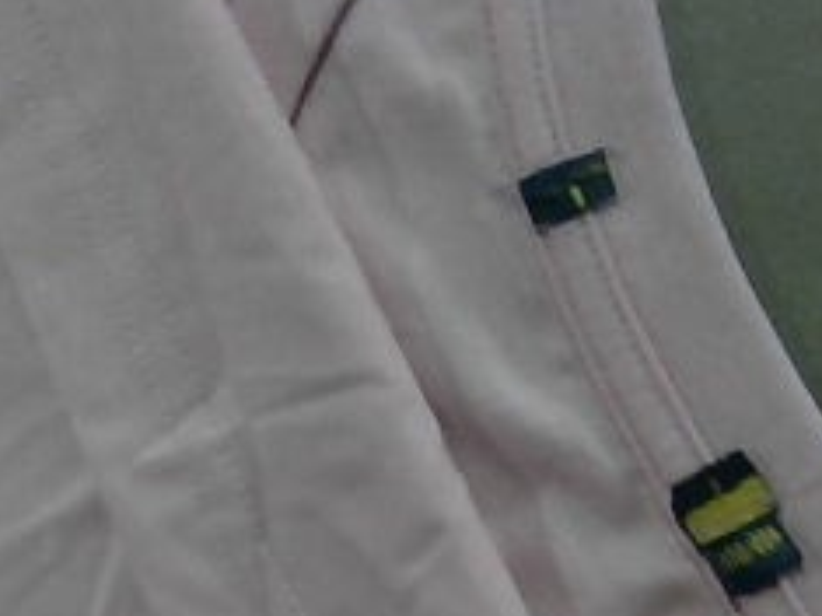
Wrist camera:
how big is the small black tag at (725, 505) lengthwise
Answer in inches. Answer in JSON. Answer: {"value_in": 0.7}
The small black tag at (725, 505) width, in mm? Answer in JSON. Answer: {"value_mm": 11}
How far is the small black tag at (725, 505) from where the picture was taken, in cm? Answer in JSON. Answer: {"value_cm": 21.5}
